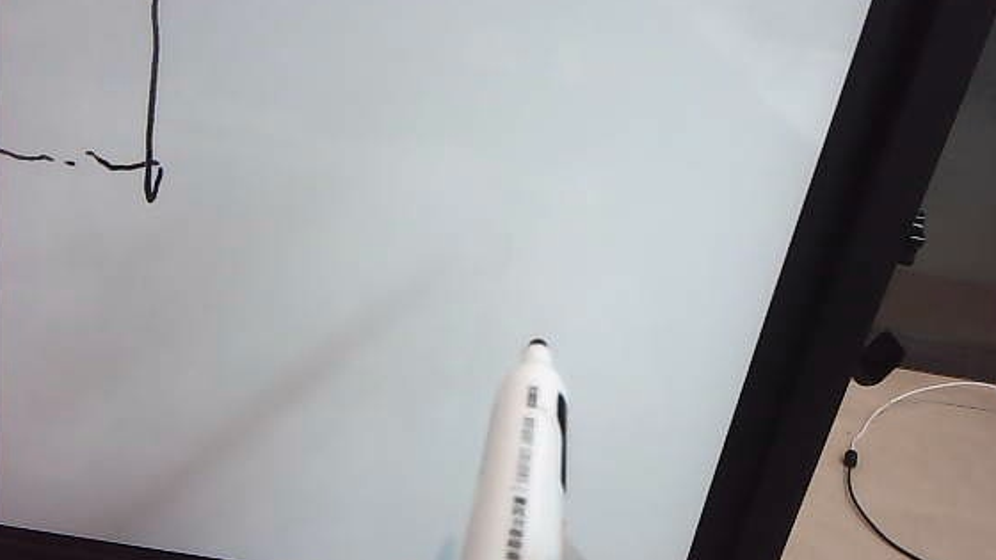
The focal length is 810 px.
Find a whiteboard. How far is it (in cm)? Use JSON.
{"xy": [525, 77], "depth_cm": 28.6}
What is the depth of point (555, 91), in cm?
28.8
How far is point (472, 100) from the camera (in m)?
0.290
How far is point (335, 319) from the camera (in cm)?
33.0
